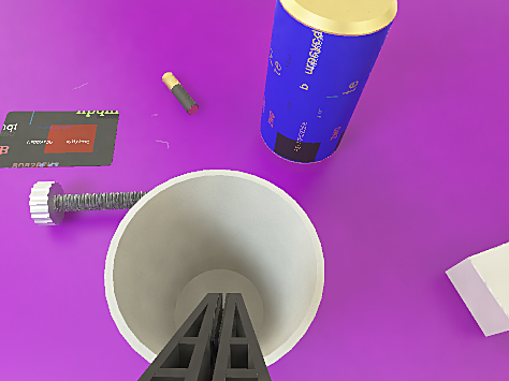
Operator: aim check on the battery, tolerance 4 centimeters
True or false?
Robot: false
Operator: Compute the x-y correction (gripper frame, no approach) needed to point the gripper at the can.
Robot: Just 4.4 centimeters right and 7.5 centimeters up.
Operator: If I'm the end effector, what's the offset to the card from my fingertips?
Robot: 14.5 centimeters left, 3.1 centimeters up and 18.6 centimeters forward in the hand's frame.
